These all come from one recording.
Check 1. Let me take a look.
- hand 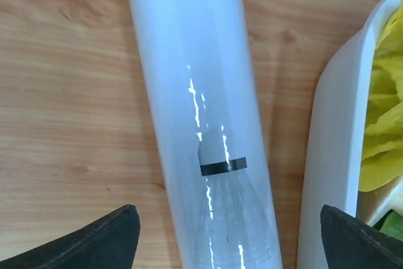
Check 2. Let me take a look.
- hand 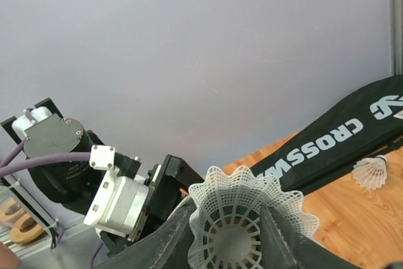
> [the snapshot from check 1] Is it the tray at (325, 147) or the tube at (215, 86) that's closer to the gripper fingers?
tube
